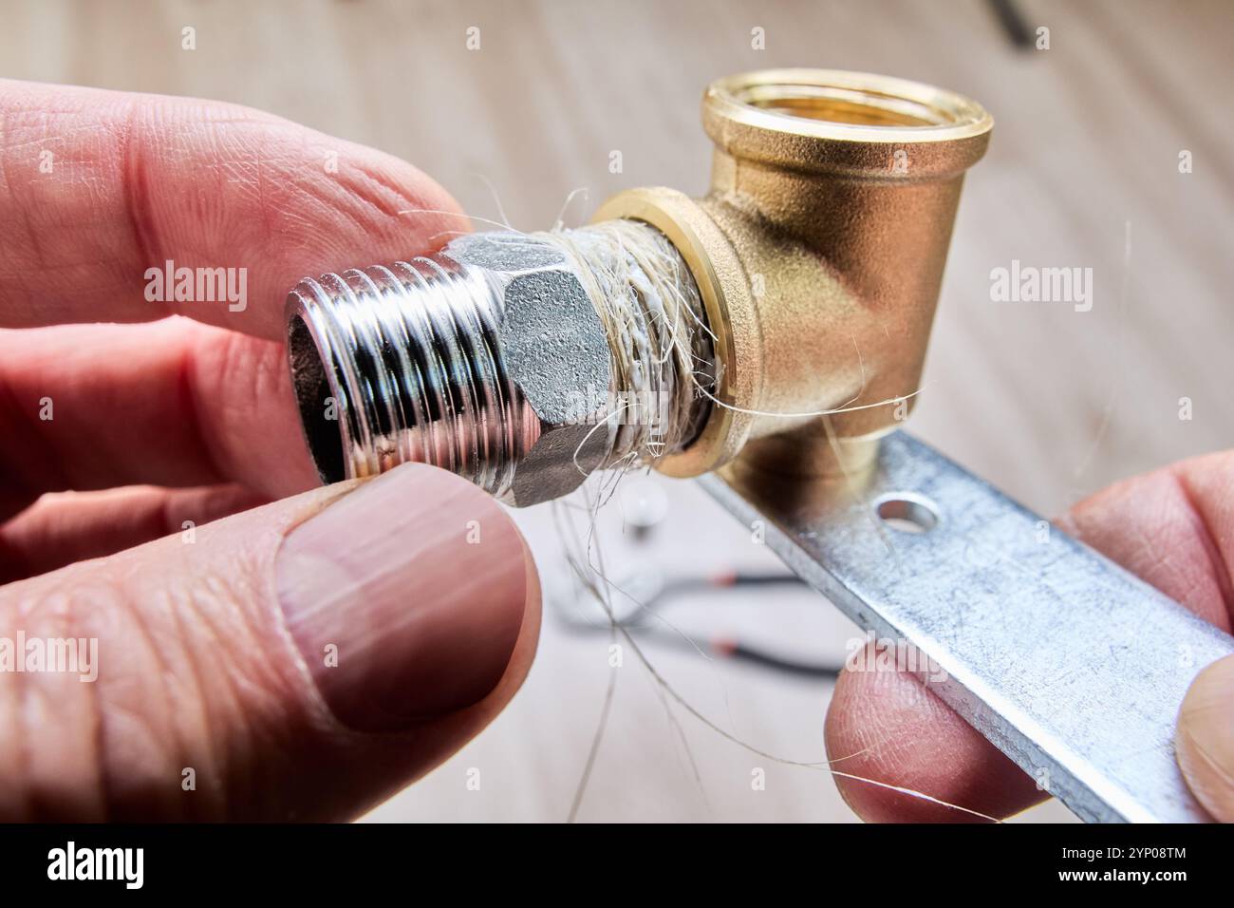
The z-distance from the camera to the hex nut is 11.6 cm.
